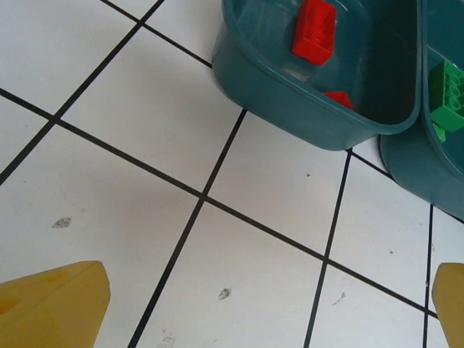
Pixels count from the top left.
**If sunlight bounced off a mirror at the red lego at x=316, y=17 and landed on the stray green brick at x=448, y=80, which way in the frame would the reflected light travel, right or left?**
right

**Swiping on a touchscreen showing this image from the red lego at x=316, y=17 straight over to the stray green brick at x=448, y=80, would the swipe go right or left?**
right

